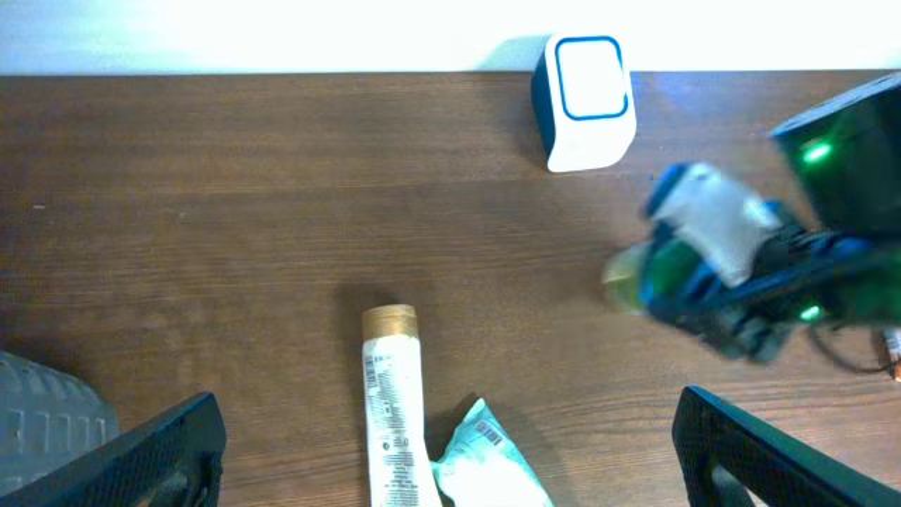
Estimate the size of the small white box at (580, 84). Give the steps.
True size ≈ 13.7 cm
Endpoints: (574, 36), (591, 168)
Size in pixels = √((591 - 574)² + (168 - 36)²) = 133 px
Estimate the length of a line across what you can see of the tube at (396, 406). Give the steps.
True size ≈ 4.6 cm
Endpoints: (366, 408), (423, 405)
Size in pixels = √((423 - 366)² + (408 - 405)²) = 57 px
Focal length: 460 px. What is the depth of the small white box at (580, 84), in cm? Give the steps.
Distance from the camera = focal length · true size / size in pixels = 460 · 13.7 / 133 = 47.4 cm
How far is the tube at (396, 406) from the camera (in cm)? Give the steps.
Distance from the camera = focal length · true size / size in pixels = 460 · 4.6 / 57 = 37.1 cm
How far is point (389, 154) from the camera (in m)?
0.49
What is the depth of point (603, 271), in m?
0.47
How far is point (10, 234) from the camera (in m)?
0.41
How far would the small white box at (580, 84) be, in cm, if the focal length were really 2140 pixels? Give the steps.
Distance from the camera = focal length · true size / size in pixels = 2140 · 13.7 / 133 = 220.4 cm
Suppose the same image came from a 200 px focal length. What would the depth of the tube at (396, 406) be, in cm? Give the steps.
Distance from the camera = focal length · true size / size in pixels = 200 · 4.6 / 57 = 16.1 cm
